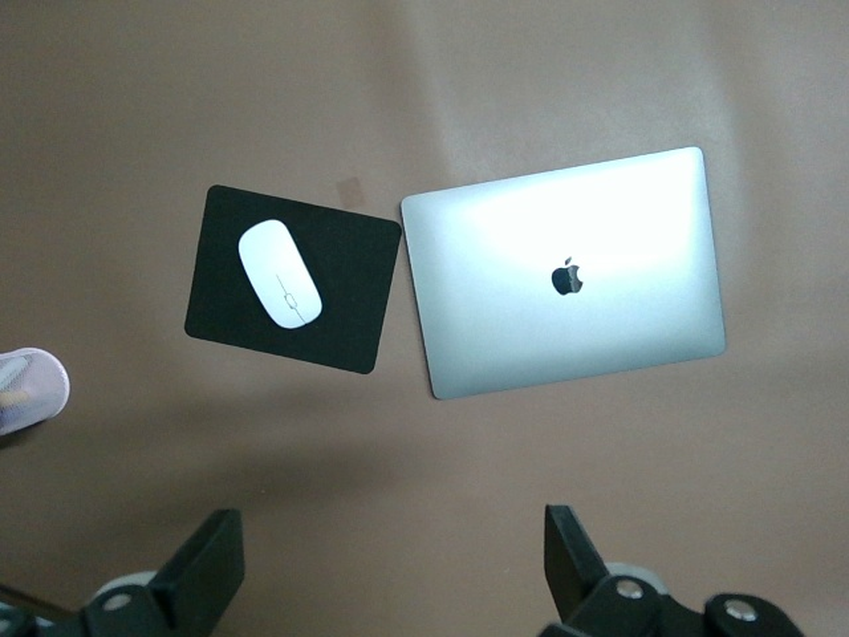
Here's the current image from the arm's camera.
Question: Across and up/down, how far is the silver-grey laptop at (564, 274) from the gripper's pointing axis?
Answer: 147 mm right and 81 mm up.

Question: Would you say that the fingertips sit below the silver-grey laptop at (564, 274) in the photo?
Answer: Yes.

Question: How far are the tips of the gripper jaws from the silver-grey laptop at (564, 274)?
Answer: 402 mm.

